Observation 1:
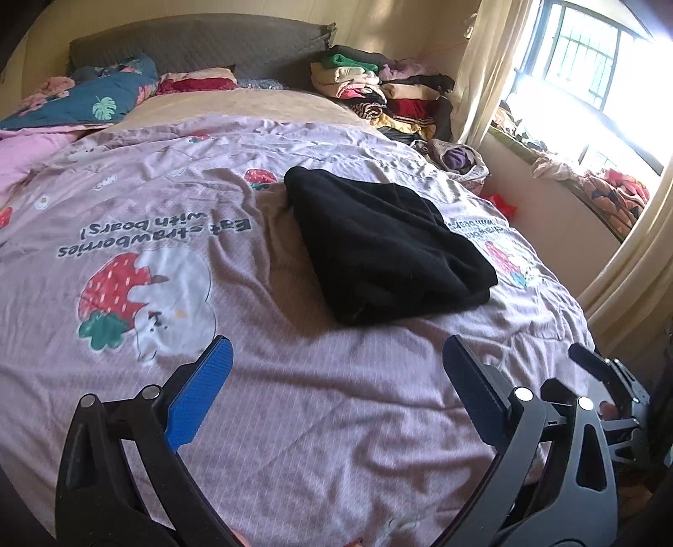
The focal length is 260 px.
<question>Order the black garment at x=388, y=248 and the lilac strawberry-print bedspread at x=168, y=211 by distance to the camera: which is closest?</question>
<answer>black garment</answer>
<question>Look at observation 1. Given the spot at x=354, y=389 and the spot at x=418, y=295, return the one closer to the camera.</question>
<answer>spot at x=354, y=389</answer>
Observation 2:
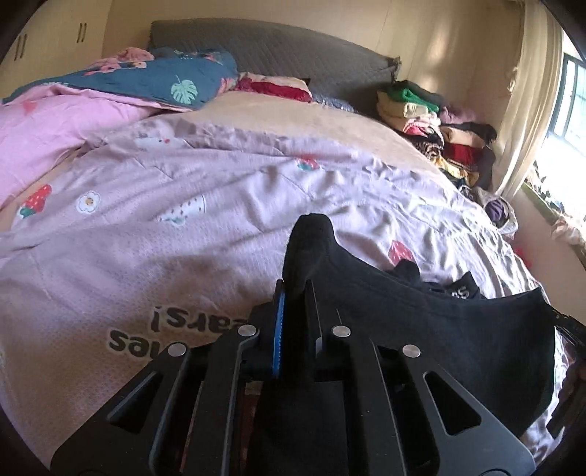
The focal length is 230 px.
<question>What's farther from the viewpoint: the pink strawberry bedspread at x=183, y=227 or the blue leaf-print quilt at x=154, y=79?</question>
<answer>blue leaf-print quilt</answer>
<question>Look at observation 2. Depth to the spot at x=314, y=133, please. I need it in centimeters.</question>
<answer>68.8</answer>
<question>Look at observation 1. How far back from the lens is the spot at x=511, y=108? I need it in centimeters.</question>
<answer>151.9</answer>
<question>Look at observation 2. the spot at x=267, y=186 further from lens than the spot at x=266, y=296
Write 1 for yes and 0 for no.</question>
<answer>1</answer>
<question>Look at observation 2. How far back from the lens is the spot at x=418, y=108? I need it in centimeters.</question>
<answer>118.1</answer>
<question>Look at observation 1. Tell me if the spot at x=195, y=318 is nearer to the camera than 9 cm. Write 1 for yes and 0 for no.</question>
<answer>0</answer>
